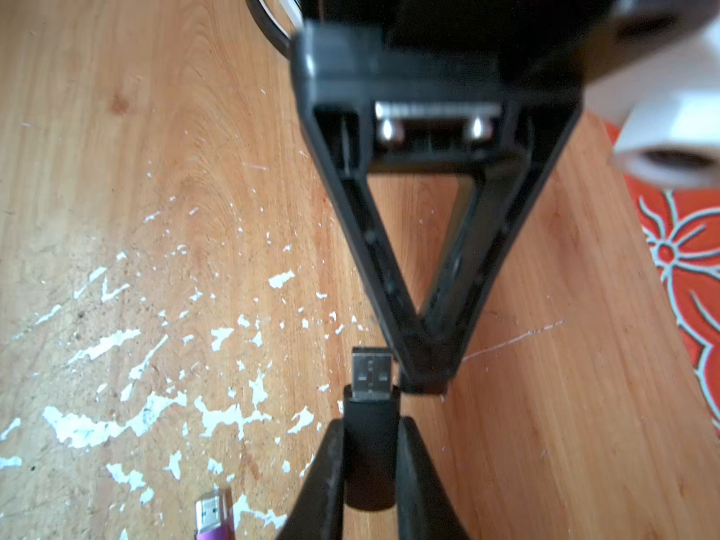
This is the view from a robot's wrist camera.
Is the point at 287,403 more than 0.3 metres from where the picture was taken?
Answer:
no
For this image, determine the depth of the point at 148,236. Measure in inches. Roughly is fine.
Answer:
9 inches
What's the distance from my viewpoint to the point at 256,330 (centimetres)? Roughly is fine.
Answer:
23 centimetres
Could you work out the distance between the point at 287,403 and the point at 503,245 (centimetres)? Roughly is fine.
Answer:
19 centimetres
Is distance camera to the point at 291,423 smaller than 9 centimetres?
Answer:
no
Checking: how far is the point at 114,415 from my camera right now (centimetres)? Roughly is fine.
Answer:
19 centimetres
